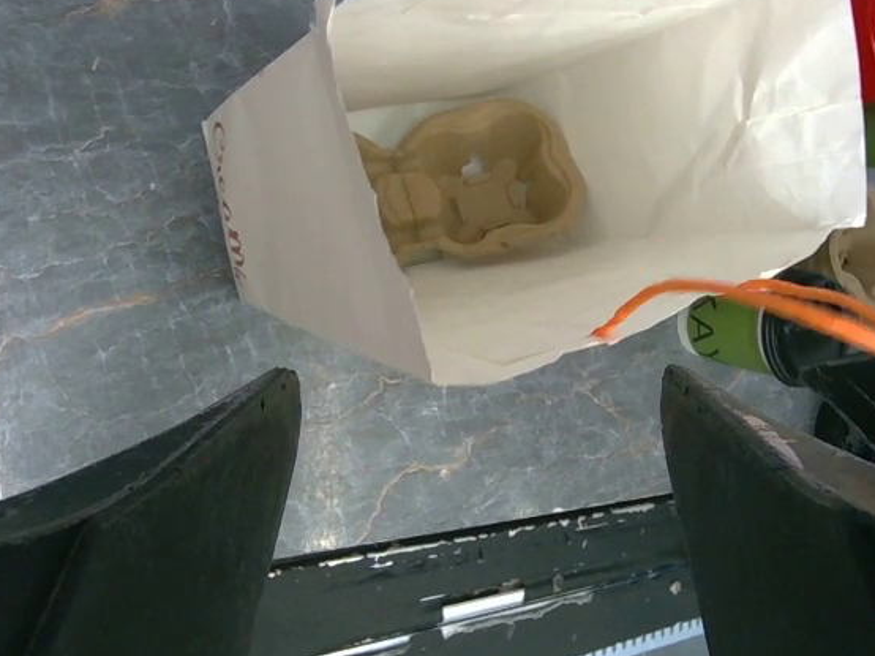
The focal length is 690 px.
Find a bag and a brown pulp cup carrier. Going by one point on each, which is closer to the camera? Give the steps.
Bag: pixel (686, 70), depth ~ 34.6 cm
Brown pulp cup carrier: pixel (477, 182), depth ~ 46.8 cm
Depths: 34.6 < 46.8
Answer: bag
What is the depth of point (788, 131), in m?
0.308
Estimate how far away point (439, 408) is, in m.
0.489
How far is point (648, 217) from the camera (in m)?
0.394
